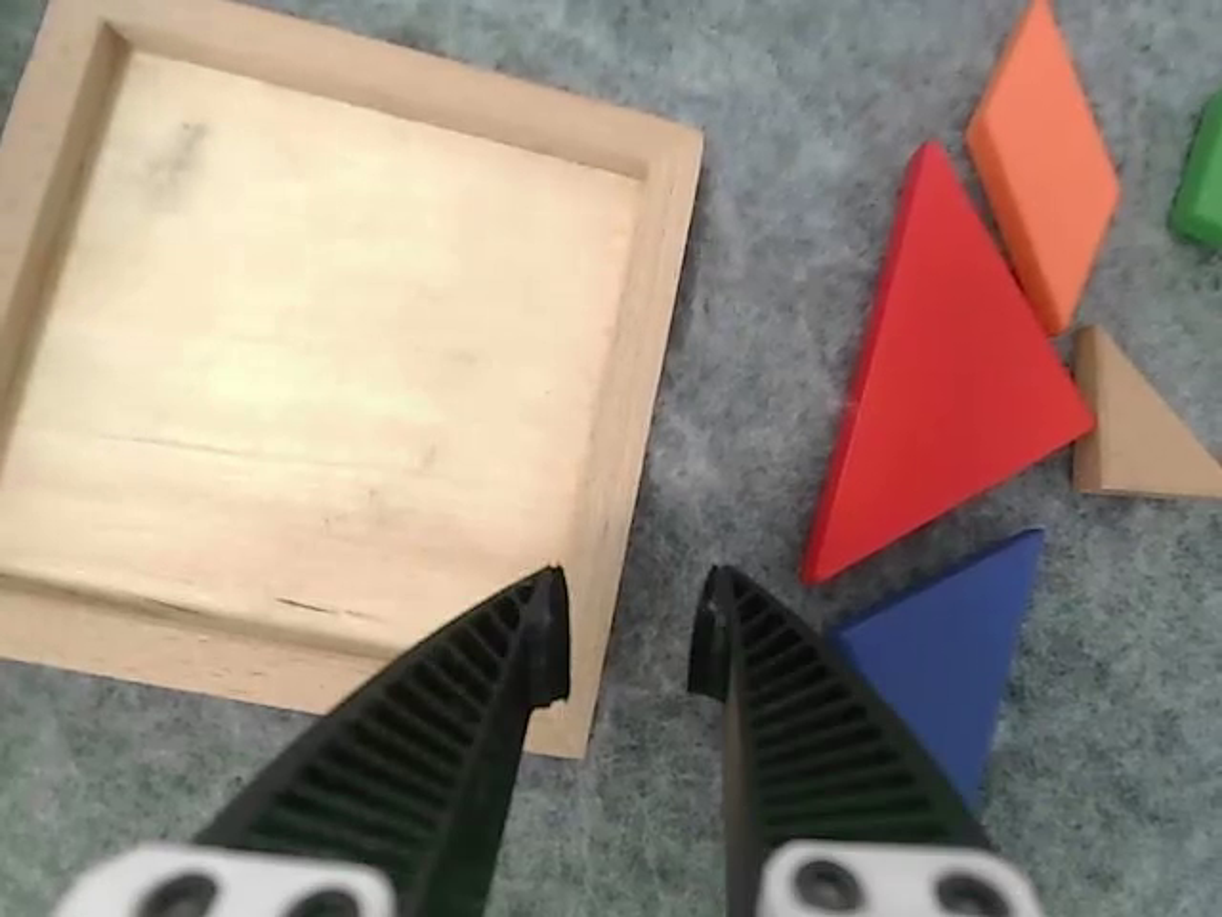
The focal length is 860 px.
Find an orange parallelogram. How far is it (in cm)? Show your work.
Position in the image: (1045, 165)
Edges: (984, 191), (1105, 144)
Size in pixels = √((1105 − 984)² + (191 − 144)²) = 130 px
True size ≈ 3.0 cm
Depth = focal length × true size ÷ size in pixels = 860 × 3.0 ÷ 130 = 19.8 cm
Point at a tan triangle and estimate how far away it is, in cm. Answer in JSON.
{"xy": [1131, 442], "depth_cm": 17.7}
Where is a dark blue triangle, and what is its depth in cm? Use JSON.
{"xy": [946, 640], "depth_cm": 16.5}
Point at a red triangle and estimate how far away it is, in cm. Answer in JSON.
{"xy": [946, 381], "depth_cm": 17.3}
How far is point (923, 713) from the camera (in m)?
0.163
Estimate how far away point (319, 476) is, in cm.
15.9
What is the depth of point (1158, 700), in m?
0.180
